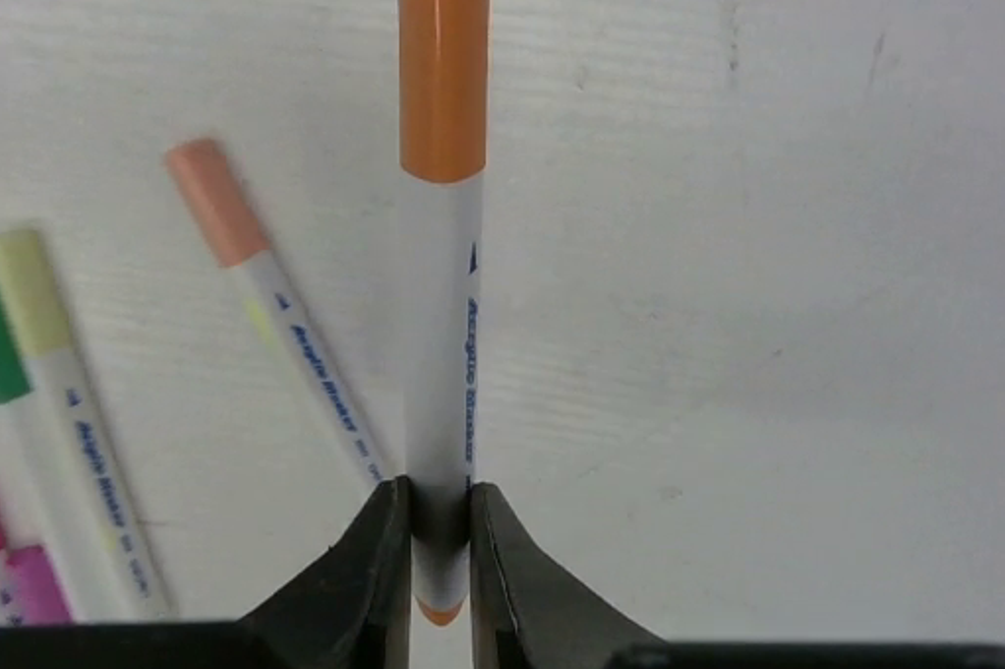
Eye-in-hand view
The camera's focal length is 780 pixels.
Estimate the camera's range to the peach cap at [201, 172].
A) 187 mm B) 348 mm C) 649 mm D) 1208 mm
A)
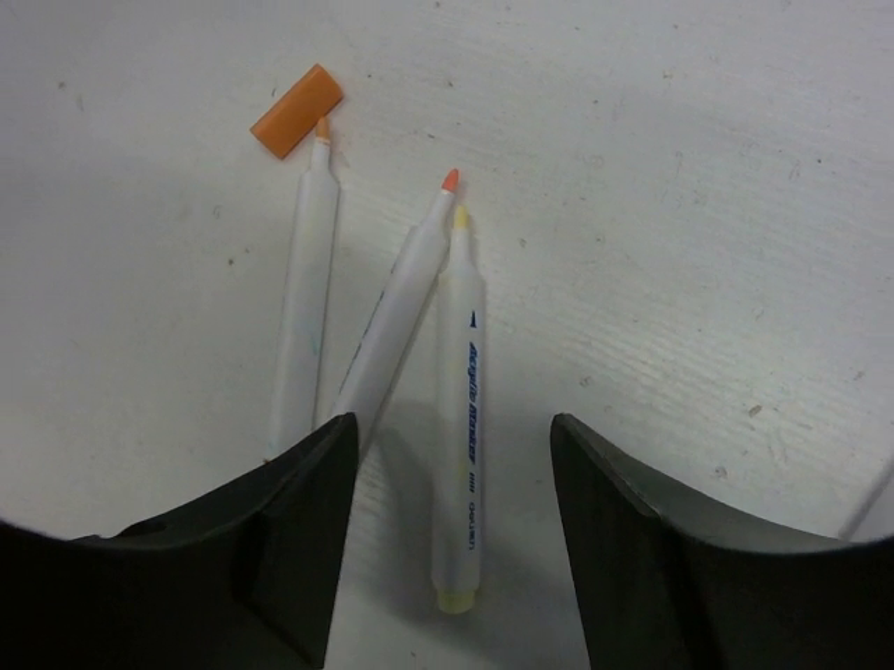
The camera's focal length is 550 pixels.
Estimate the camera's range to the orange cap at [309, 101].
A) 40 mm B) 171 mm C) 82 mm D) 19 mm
B)
